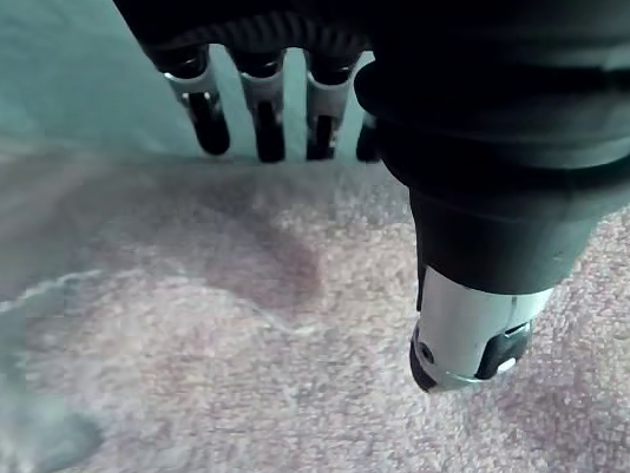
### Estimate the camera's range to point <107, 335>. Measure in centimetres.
Around 12.0 centimetres.

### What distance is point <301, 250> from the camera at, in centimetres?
Maybe 13.6 centimetres.

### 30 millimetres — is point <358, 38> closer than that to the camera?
no

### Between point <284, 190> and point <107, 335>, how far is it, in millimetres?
Roughly 82 millimetres in a straight line.

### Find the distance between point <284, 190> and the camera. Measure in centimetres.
14.3 centimetres.

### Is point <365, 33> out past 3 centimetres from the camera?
yes

